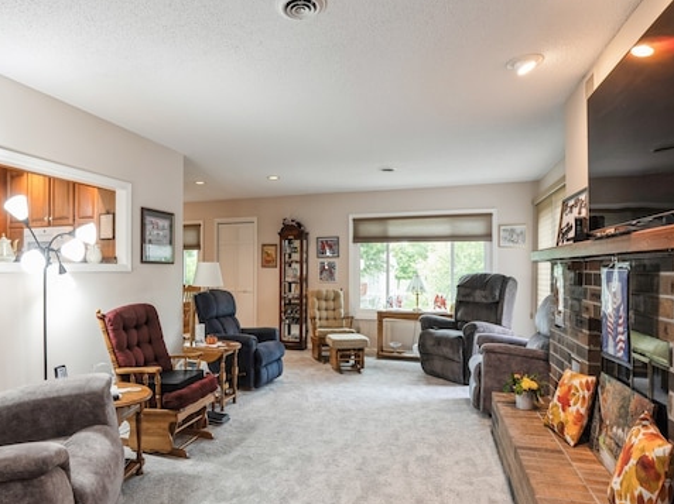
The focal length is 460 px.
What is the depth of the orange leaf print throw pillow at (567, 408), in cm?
233.4
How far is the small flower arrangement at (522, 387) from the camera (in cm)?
288.7
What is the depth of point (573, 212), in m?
2.99
